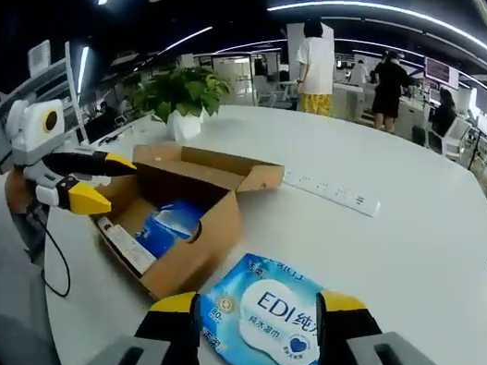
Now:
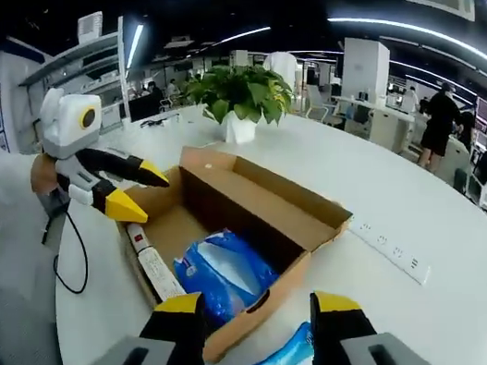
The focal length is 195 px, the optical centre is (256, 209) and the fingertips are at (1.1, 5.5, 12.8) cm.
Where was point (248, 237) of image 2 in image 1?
[193, 202]
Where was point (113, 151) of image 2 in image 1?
[78, 150]
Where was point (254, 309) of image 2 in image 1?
[193, 240]
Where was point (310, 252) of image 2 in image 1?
[234, 191]
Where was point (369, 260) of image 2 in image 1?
[309, 203]
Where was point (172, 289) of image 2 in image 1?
[133, 248]
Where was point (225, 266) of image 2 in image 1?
[174, 223]
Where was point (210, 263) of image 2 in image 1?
[162, 224]
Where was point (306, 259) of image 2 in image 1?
[231, 195]
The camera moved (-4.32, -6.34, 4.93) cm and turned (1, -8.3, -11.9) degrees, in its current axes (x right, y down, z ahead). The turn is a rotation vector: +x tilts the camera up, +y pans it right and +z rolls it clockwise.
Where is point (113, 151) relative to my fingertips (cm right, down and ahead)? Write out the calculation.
Same point in image 1: (78, 150)
Lens distortion: too large to triangulate
Estimated depth ≈ 19.5 cm
Right of the camera ≈ -18.6 cm
Down from the camera ≈ -7.6 cm
From the fingertips = (right, down, depth) - fingertips = (-18.6, -7.6, 19.5) - (1.1, 5.5, 12.8) = (-19.7, -13.1, 6.7) cm
Between the fingers? no
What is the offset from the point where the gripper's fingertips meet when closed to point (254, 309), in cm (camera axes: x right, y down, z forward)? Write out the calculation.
Same point in image 1: (193, 240)
Lens distortion: too large to triangulate
Estimated depth ≈ 15.7 cm
Right of the camera ≈ -0.1 cm
Down from the camera ≈ 8.9 cm
From the fingertips = (right, down, depth) - fingertips = (-0.1, 8.9, 15.7) - (1.1, 5.5, 12.8) = (-1.2, 3.4, 2.9) cm
Between the fingers? no
